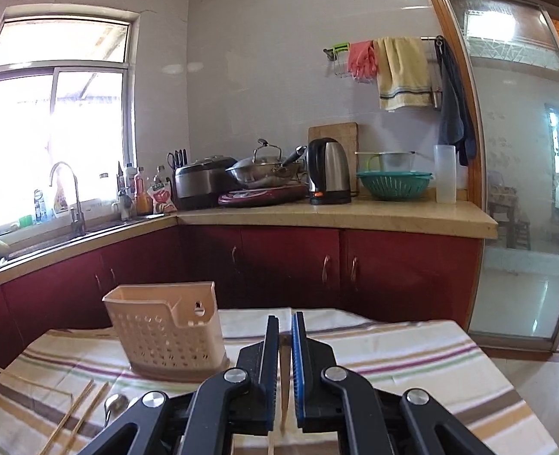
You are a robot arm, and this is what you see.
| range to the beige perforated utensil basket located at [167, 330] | 336 mm |
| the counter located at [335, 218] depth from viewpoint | 688 mm |
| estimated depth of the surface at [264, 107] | 1417 mm |
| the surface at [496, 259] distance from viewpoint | 985 mm |
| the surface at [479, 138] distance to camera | 835 mm |
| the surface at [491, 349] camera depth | 986 mm |
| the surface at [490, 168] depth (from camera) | 931 mm |
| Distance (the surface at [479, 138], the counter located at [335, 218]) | 801 mm |
